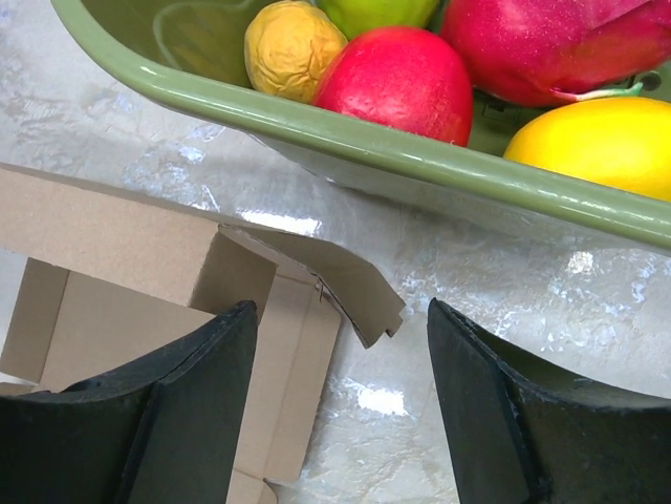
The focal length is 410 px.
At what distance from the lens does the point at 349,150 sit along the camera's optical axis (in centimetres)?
9.8

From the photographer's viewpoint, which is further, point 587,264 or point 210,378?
point 587,264

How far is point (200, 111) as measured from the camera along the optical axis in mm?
108

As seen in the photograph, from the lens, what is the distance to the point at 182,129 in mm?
300

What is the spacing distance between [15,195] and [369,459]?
0.23m

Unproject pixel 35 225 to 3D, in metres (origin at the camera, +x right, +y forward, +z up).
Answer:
(-0.114, 0.151, 0.012)

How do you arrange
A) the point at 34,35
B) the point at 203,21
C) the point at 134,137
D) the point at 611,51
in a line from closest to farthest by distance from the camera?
the point at 611,51 → the point at 203,21 → the point at 134,137 → the point at 34,35

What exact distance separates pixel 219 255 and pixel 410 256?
14.7 centimetres

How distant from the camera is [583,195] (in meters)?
0.09

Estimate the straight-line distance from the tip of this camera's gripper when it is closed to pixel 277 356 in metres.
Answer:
0.14

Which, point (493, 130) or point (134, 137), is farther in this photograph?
point (134, 137)

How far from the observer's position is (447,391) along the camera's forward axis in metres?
0.12

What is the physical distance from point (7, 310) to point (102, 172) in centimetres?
13.4

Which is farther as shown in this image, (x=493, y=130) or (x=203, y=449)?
(x=493, y=130)

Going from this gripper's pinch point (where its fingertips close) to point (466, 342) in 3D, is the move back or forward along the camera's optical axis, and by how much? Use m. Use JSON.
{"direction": "back", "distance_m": 0.048}

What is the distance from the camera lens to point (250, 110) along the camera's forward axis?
10.2 cm

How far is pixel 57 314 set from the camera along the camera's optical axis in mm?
312

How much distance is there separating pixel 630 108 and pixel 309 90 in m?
0.14

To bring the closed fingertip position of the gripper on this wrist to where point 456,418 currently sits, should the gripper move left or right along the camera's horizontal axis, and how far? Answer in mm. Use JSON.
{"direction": "right", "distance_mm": 31}

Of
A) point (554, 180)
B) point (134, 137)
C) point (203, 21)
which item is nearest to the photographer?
point (554, 180)

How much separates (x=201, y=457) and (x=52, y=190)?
0.12 meters

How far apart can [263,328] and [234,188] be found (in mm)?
99

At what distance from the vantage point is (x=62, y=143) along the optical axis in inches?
12.68

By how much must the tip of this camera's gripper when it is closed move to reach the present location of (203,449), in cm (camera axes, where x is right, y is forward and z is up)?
(-3.1, -5.6, -2.6)

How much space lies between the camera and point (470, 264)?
25.3cm

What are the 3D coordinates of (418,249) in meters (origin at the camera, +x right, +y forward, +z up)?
(0.047, 0.260, 0.006)

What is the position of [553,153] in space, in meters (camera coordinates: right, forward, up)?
(0.088, 0.173, 0.044)
